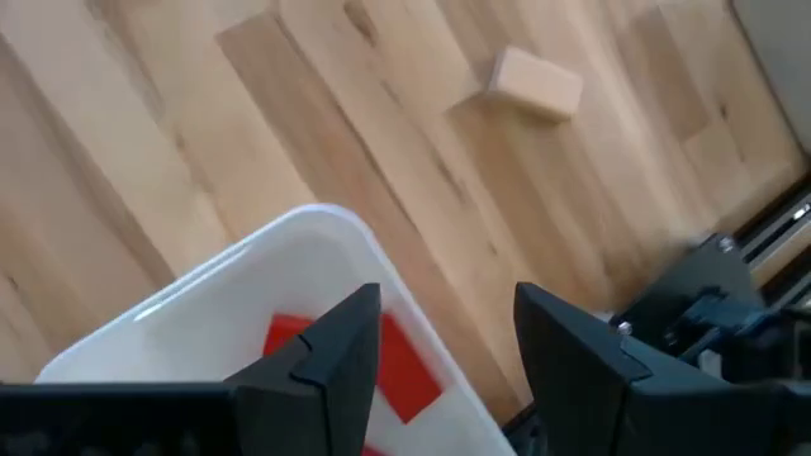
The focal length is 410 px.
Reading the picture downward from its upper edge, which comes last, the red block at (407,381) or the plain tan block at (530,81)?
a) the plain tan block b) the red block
b)
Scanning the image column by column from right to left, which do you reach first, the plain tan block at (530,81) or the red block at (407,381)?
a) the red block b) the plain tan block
b)
